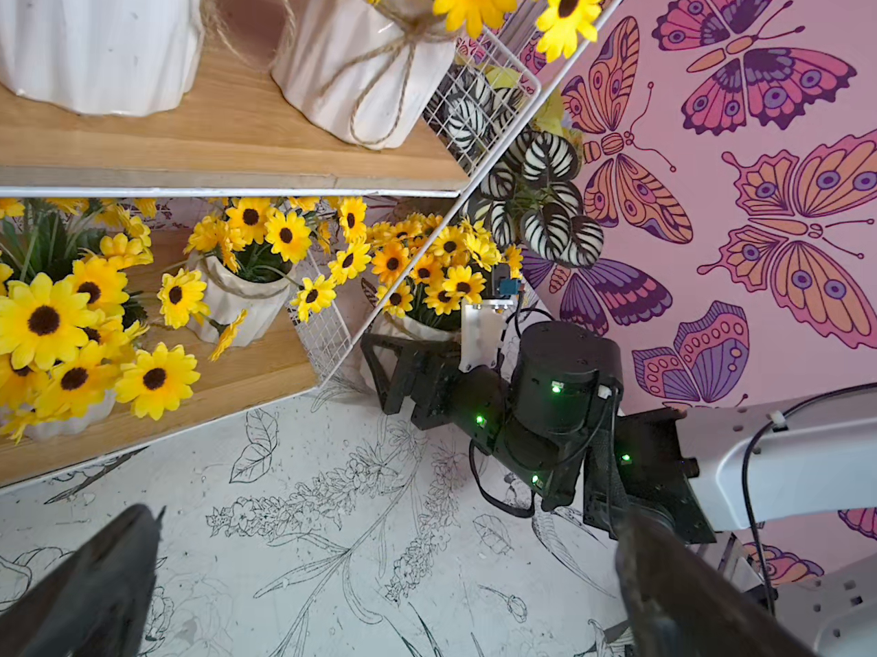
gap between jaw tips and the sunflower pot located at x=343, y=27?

19.8 centimetres in a straight line.

